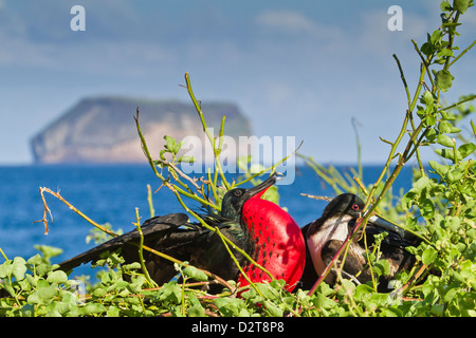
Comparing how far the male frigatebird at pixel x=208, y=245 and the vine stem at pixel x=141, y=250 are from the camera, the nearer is the vine stem.
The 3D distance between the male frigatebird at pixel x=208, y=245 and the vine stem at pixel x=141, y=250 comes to 0.3 m.
